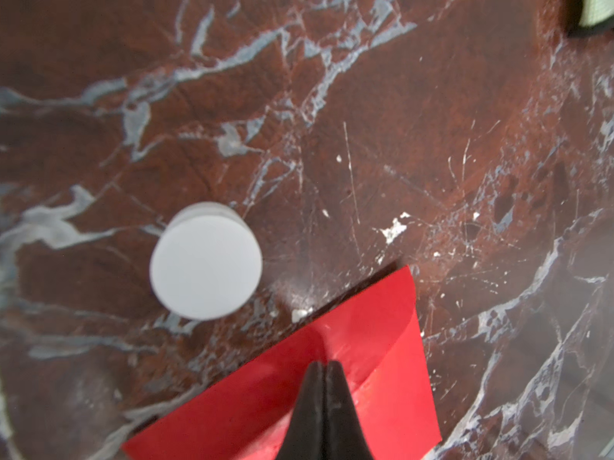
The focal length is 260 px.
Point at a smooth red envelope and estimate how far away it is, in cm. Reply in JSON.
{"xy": [230, 424], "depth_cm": 8.6}
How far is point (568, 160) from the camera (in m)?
0.159
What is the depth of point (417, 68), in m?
0.100
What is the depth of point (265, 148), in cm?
8.1
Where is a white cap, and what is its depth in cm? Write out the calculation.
Pixel: (207, 256)
Opposite edges: (162, 234), (252, 294)
Apparent span = √((252 - 162)² + (294 - 234)²) = 108 px
True span ≈ 2.3 cm
Depth = focal length × true span / apparent span = 260 × 2.3 / 108 = 5.5 cm
